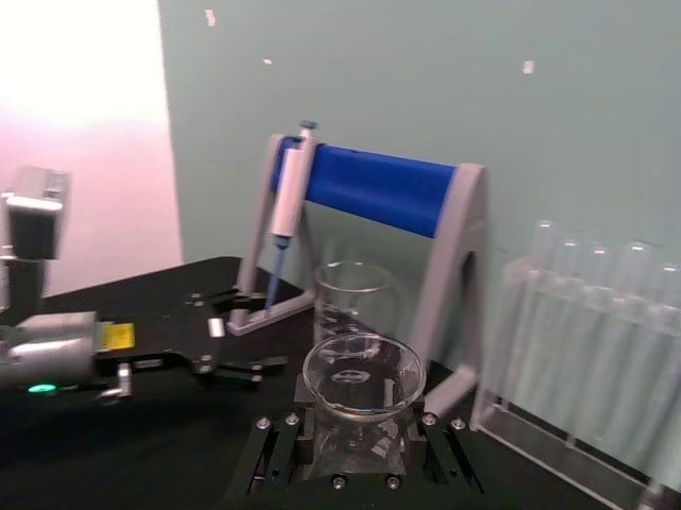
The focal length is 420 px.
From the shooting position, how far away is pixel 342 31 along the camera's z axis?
0.55 meters

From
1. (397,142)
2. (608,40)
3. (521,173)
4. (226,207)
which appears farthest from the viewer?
(226,207)

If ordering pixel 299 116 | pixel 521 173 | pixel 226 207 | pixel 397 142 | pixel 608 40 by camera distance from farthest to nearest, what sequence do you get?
pixel 226 207 > pixel 299 116 > pixel 397 142 > pixel 521 173 > pixel 608 40

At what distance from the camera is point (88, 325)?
31.8 centimetres

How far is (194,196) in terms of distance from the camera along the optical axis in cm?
96.7

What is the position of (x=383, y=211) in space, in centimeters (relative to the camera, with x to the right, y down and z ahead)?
(4.6, -4.4, 42.5)

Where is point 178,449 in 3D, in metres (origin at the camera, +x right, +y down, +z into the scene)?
(-0.151, 0.184, 0.392)

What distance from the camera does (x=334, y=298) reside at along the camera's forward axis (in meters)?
0.48

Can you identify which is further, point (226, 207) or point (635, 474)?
point (226, 207)

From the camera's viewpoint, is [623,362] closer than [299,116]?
Yes

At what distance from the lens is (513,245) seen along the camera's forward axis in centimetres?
44.5

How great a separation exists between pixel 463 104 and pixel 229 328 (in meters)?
0.41

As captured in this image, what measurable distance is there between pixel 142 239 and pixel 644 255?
100.0 cm

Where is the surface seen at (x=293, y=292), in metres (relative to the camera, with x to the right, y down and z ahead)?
(-0.076, 0.064, 0.716)

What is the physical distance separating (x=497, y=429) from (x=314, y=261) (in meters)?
0.34

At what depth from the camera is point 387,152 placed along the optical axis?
0.54 m

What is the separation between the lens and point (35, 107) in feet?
2.63

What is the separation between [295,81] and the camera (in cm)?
63.3

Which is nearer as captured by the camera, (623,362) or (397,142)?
(623,362)

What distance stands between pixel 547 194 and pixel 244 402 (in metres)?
0.38

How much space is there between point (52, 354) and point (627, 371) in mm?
485

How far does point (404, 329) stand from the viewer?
1.912ft

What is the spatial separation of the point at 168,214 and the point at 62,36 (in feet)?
1.36
